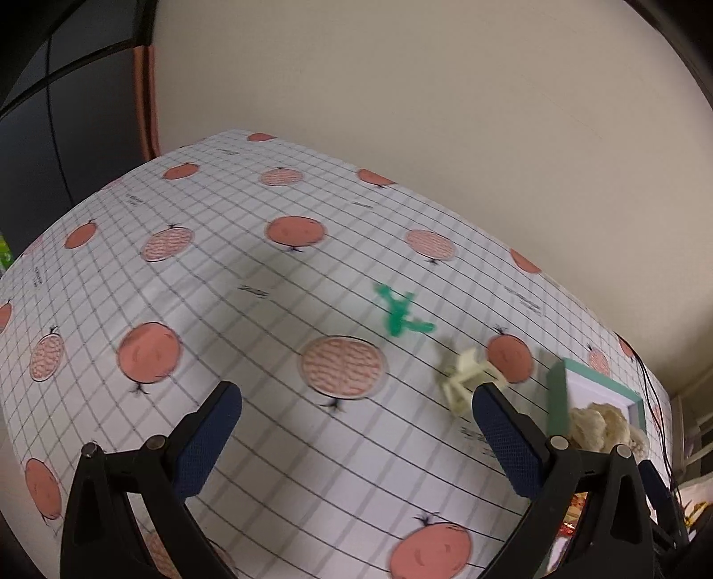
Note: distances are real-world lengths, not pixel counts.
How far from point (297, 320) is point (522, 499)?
10.76 inches

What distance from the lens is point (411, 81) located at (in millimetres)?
351

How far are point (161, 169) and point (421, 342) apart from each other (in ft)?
1.764

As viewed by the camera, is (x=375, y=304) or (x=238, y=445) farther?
(x=375, y=304)

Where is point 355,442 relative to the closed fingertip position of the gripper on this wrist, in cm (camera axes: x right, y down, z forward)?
(0.1, 6.8, 5.8)

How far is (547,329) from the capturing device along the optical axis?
0.992 ft

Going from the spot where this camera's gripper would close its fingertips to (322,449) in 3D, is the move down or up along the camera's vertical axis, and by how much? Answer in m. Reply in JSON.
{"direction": "down", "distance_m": 0.070}

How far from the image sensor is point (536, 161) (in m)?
0.324

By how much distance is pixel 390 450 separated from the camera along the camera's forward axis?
0.618 ft

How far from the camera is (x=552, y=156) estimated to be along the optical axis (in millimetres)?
303

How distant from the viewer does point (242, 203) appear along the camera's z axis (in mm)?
338

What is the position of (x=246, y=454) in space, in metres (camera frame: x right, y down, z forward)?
(-0.079, 0.107, 0.166)

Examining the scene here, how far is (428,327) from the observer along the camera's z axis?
26.6 centimetres

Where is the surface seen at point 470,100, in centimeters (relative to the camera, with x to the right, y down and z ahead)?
(18.7, -33.5, 32.3)

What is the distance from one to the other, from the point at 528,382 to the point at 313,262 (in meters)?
0.271

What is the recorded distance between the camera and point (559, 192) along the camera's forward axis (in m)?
0.328

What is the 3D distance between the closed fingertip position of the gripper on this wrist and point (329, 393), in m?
0.088

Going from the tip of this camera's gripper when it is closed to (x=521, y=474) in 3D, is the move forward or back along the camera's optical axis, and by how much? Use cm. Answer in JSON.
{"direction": "back", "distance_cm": 6.9}

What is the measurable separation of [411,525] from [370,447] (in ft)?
0.239

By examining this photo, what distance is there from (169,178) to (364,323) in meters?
0.423

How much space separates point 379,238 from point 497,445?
29.3 cm

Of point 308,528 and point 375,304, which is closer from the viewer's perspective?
point 308,528

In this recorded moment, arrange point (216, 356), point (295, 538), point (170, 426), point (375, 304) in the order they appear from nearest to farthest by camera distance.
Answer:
point (295, 538) < point (170, 426) < point (216, 356) < point (375, 304)

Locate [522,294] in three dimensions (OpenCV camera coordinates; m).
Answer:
(0.236, -0.017, 0.334)

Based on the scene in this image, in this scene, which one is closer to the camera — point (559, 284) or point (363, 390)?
point (363, 390)

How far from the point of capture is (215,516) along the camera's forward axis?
130 millimetres

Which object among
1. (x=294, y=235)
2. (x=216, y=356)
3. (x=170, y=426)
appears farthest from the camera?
(x=294, y=235)
